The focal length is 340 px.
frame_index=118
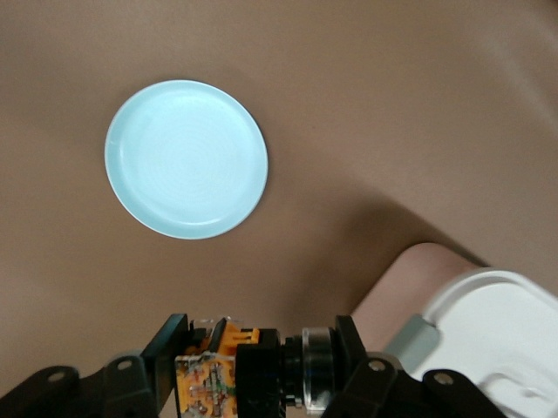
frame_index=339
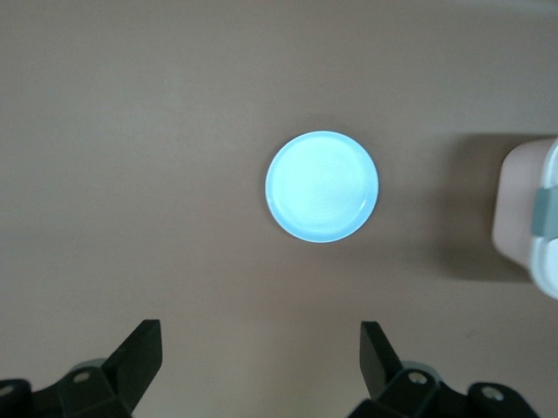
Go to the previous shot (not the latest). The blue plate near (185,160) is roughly 188mm across.
